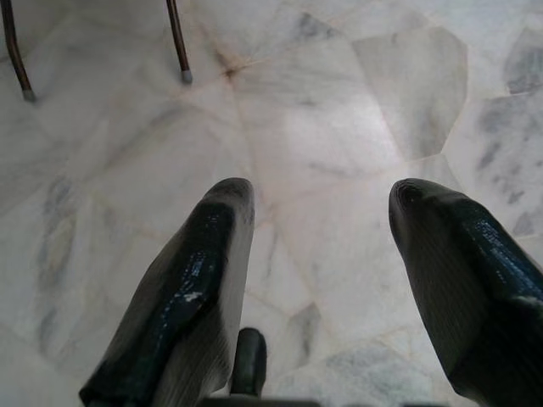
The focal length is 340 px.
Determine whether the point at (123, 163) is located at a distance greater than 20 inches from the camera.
Yes
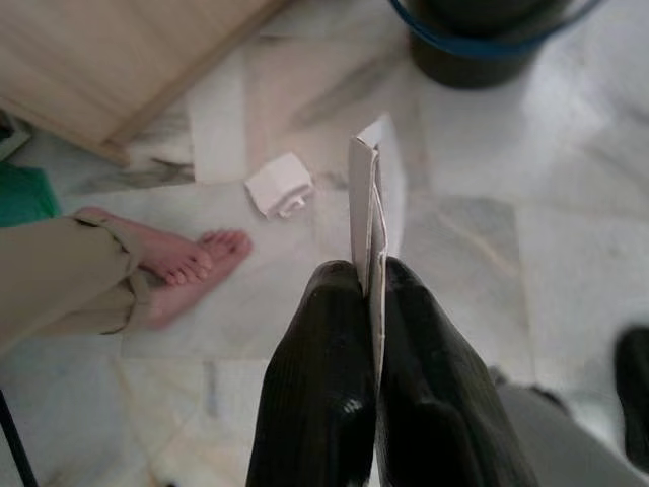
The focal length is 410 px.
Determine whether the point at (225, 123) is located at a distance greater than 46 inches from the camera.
No
